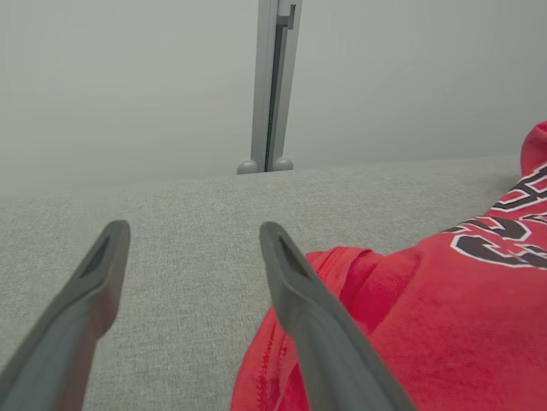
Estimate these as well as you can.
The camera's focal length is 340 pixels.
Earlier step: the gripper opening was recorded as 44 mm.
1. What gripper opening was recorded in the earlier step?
The recorded gripper opening was 44 mm.
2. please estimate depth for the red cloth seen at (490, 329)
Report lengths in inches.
approx. 6.8 inches
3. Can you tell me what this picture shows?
A gripper with two grey fingers is held over a grey fabric-like surface where a red garment with black and white lettering lies, with a pale wall-like backdrop behind.
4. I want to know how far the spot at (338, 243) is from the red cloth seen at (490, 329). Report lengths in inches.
approx. 4.3 inches
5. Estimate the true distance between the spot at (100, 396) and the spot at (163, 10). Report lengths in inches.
approx. 20.2 inches
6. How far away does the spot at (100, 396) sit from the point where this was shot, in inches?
approx. 6.0 inches
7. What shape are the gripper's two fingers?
They are long and narrow, with rounded tips.
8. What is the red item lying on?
A grey fabric-like surface
